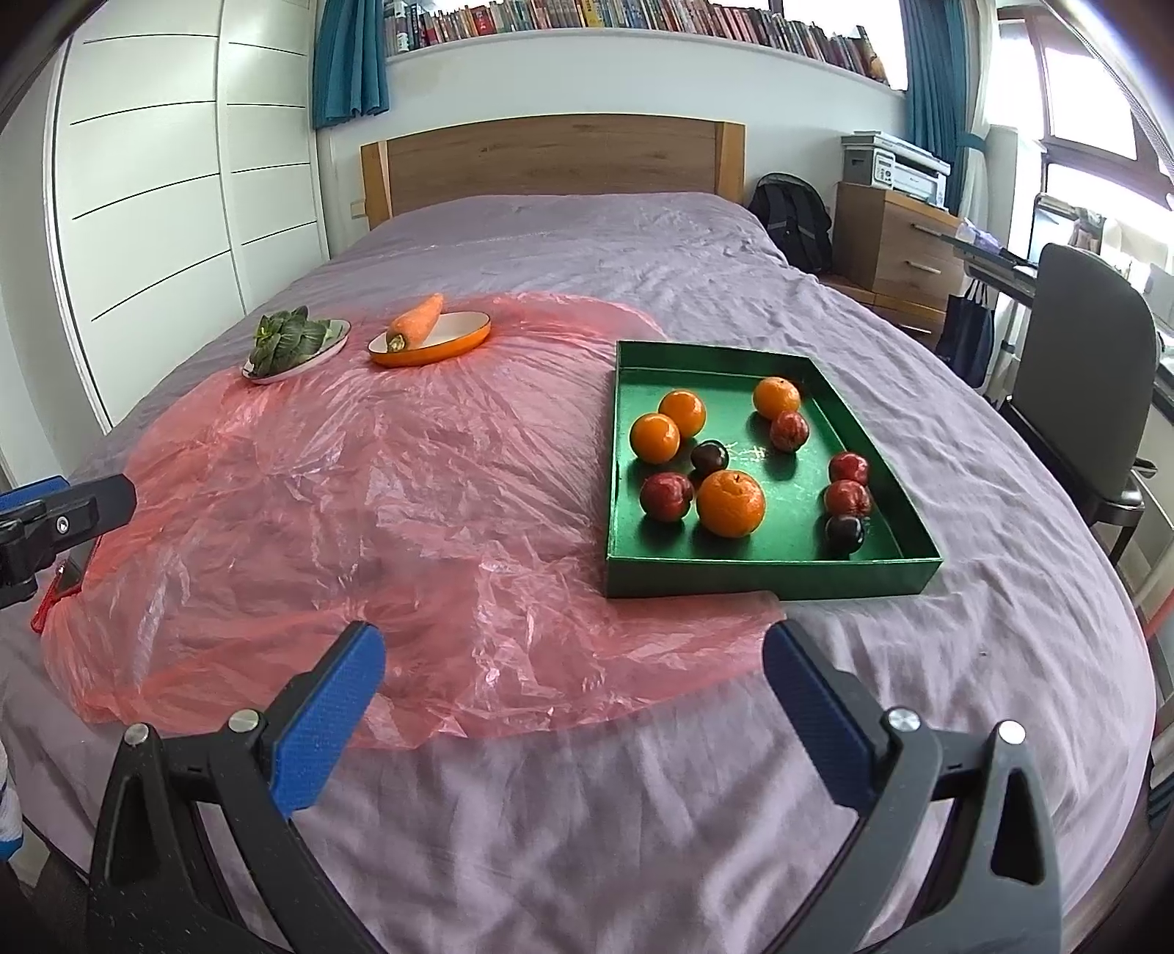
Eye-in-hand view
* **distance between the red fruit at (x=666, y=494) and the green tray at (x=776, y=564):** 3.3 inches
* **the biggest orange at (x=731, y=501) camera depth:** 10.5 inches
* **viewer distance to the red fruit at (x=666, y=494):** 11.0 inches
* **the red fruit at (x=666, y=494) span across:** 1.3 inches
* **further back: the green tray or the purple bed cover:** The green tray
* **Euclidean distance the biggest orange at (x=731, y=501) to the purple bed cover at (x=679, y=826):** 7.4 inches
